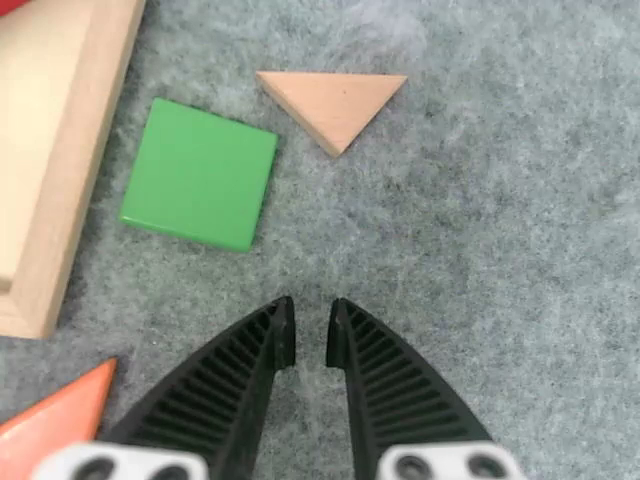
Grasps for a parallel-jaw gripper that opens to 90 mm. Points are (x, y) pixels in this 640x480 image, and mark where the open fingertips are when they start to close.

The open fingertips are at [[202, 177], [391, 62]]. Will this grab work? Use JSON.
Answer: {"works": false, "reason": "slips"}

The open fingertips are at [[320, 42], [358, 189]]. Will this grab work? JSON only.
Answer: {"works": true}

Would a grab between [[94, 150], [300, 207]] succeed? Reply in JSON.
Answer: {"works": false, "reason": "blocked"}

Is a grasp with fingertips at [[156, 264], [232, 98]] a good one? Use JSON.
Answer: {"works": true}

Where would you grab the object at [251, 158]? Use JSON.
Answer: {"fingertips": [[161, 271], [232, 92]]}

